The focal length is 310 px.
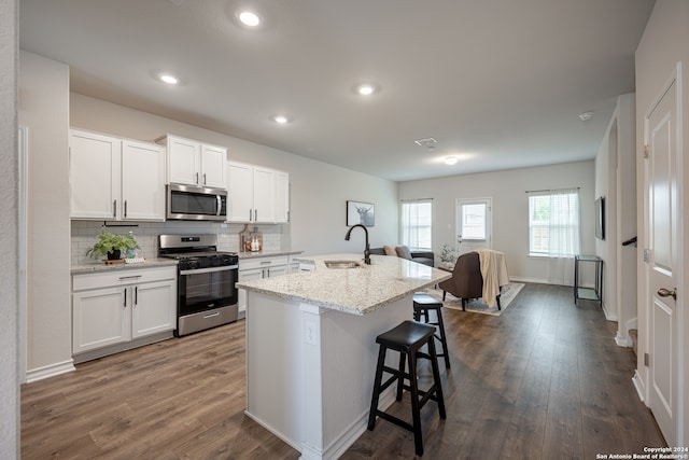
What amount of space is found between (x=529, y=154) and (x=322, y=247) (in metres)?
4.22

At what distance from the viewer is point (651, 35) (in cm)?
197

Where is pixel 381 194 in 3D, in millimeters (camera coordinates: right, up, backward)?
(979, 937, -8047)

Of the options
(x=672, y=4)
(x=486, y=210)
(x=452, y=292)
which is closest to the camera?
(x=672, y=4)

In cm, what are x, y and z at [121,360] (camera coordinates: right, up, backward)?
(-210, -123, -287)

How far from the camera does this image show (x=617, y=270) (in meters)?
3.52

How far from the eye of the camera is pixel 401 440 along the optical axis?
1783mm

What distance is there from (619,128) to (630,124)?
85 millimetres

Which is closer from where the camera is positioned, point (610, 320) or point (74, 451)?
point (74, 451)

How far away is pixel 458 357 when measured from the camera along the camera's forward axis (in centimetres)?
294

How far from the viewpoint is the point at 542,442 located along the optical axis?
5.79 ft

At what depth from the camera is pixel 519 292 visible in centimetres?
569

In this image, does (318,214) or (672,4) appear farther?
(318,214)

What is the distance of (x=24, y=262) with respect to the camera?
2361 millimetres

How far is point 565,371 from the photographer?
8.62 feet

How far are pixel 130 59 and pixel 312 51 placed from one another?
1475mm

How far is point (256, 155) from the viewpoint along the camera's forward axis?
4.86 meters

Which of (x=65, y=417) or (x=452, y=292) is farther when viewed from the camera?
(x=452, y=292)

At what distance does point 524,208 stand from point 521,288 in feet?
6.11

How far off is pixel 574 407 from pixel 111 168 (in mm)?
4391

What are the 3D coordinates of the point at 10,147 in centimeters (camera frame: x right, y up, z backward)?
(-80, 20, -73)

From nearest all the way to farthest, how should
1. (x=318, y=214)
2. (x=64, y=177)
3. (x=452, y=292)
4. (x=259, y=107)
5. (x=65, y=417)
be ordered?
(x=65, y=417), (x=64, y=177), (x=259, y=107), (x=452, y=292), (x=318, y=214)

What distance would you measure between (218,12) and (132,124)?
222 cm
